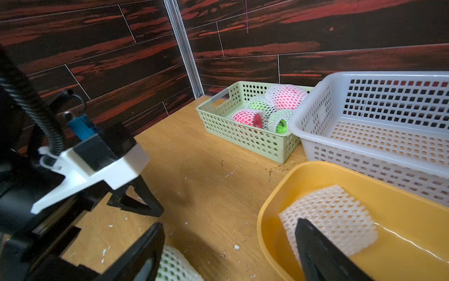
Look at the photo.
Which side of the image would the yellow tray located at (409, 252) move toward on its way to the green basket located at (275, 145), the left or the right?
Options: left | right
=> left
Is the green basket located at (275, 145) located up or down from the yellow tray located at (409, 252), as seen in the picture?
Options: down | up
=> up
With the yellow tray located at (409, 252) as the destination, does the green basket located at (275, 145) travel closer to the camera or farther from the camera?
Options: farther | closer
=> closer
